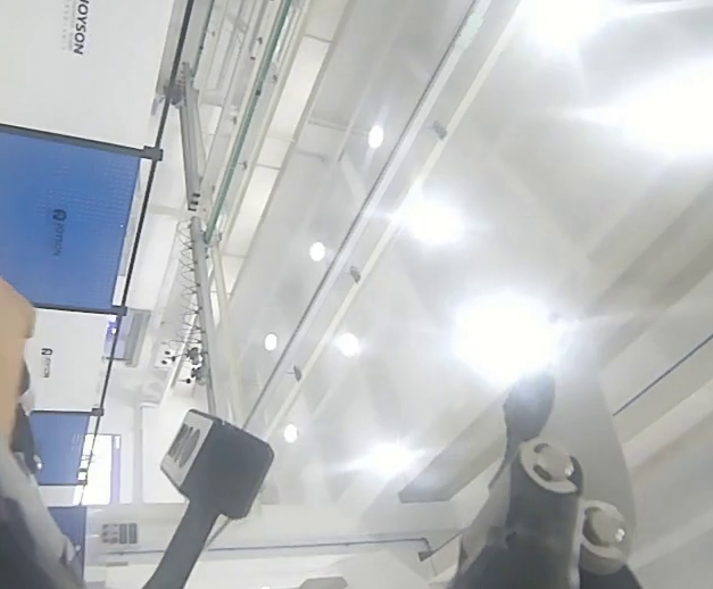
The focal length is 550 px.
Question: How much more distant than the surface at (96, 160) is the surface at (276, 516)?
Answer: ~4.14 metres

Question: Can you tell how far the surface at (24, 3) is from the camera?
Answer: ~2.45 metres

Question: From the camera, how far is the surface at (396, 193)?
Answer: ~6.21 metres

